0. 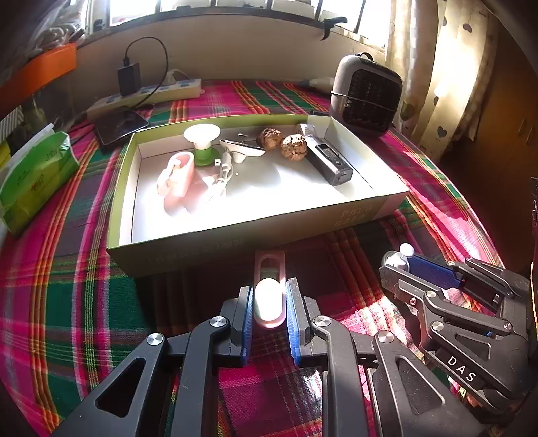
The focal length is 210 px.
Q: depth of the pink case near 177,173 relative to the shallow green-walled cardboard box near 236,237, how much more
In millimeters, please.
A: 38
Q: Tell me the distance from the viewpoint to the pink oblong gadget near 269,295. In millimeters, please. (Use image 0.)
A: 104
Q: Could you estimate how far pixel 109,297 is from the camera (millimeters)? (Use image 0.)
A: 106
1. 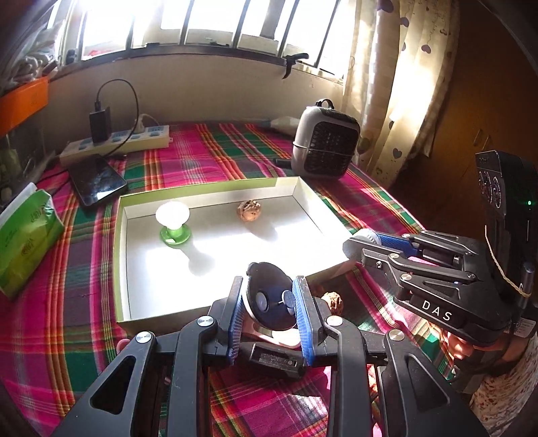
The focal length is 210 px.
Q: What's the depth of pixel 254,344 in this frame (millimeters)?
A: 135
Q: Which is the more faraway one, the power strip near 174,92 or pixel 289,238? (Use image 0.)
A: power strip near 174,92
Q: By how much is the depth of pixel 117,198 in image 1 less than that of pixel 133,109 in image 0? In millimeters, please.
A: 59
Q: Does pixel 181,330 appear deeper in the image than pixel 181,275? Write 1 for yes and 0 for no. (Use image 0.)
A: 0
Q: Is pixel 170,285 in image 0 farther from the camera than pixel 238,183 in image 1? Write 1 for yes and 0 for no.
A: 0
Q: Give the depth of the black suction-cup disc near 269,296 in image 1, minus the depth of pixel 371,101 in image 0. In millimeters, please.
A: -144
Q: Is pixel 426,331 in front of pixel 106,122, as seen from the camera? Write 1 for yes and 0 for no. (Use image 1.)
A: 1
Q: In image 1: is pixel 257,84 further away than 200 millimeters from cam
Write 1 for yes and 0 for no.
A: 1
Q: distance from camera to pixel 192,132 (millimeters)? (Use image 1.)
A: 435
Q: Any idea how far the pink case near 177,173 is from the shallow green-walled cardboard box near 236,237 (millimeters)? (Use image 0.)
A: 88
